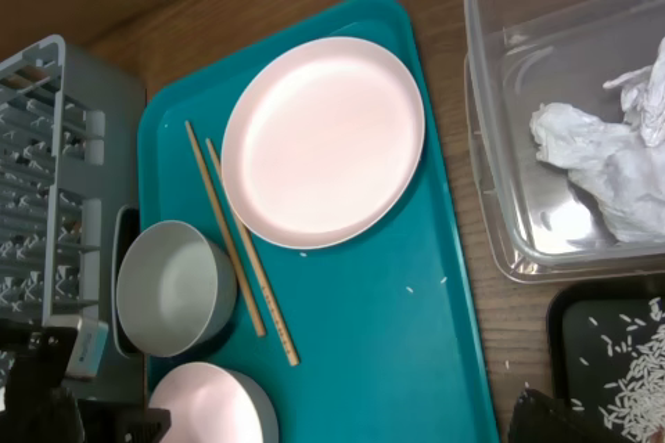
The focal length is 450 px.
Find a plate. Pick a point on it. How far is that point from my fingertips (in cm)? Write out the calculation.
Where the fingertips would meet: pixel (291, 412), depth ≈ 9.5 cm
Plate: pixel (326, 129), depth ≈ 39.6 cm
Forward = object depth - fingertip depth = 39.6 - 9.5 = 30.1 cm
Right of the fingertips ≈ 3.0 cm
Down from the fingertips ≈ -13.8 cm
Distance = sqrt(forward^2 + right^2 + down^2) = sqrt(30.1^2 + 3.0^2 + (-13.8)^2) = 33.2 cm
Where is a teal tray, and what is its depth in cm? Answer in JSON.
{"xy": [381, 400], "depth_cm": 34.0}
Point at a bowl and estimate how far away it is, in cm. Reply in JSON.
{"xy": [175, 290], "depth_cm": 44.8}
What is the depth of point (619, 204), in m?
0.260
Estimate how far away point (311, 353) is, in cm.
37.2
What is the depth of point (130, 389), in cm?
44.3
